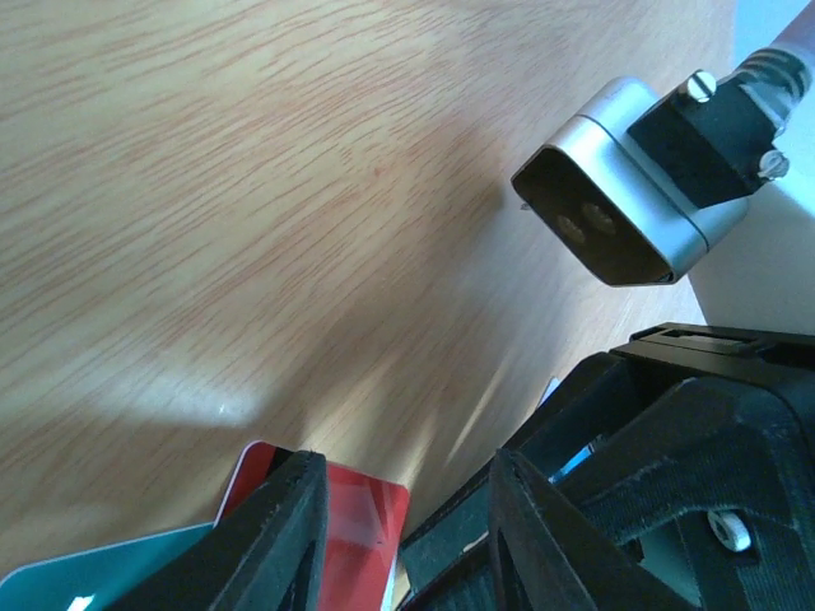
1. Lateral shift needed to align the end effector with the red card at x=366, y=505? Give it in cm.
0.9 cm to the left
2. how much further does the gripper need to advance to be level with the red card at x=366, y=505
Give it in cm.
1.0 cm
